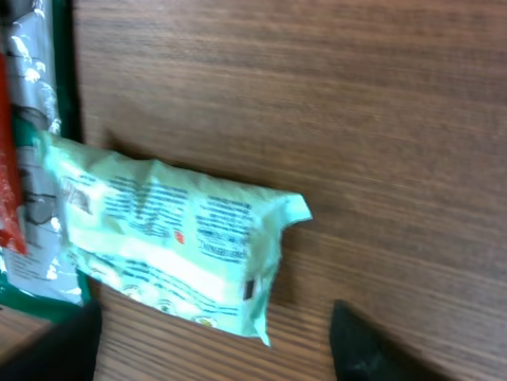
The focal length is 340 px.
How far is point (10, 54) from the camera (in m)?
0.163
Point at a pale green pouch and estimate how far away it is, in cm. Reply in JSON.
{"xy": [174, 229], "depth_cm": 14.1}
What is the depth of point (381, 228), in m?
0.142
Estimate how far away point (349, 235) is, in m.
0.149
